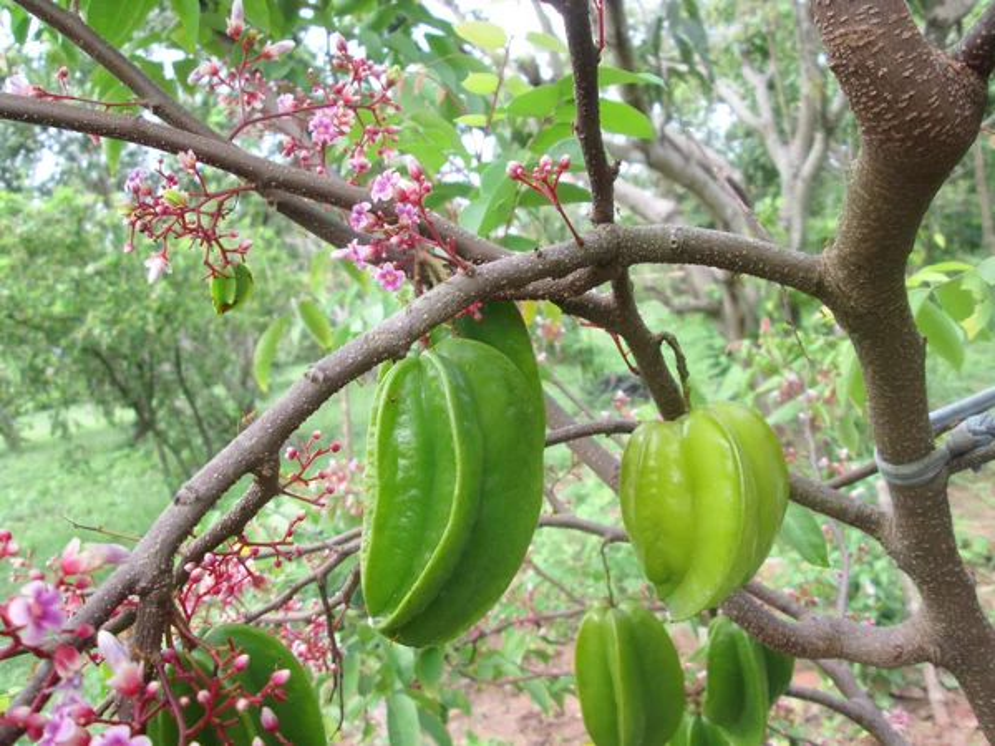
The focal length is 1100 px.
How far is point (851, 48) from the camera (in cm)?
31.8
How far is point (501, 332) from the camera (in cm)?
36.7
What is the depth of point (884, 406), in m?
0.404
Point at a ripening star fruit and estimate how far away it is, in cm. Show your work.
Position in the image: (453, 479)
Edge pixels: (413, 645), (493, 304)
Apparent span = √((493 - 413)² + (645 - 304)²) = 350 px
Physical span ≈ 10.3 cm
Depth = focal length × physical span / apparent span = 1100 × 10.3 / 350 = 32.4 cm
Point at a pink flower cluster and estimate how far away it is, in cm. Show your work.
Position in the image: (397, 231)
Edge pixels: (390, 290), (408, 158)
Apparent span = √((408 - 390)² + (290 - 158)²) = 133 px
Physical span ≈ 4.6 cm
Depth = focal length × physical span / apparent span = 1100 × 4.6 / 133 = 38.0 cm
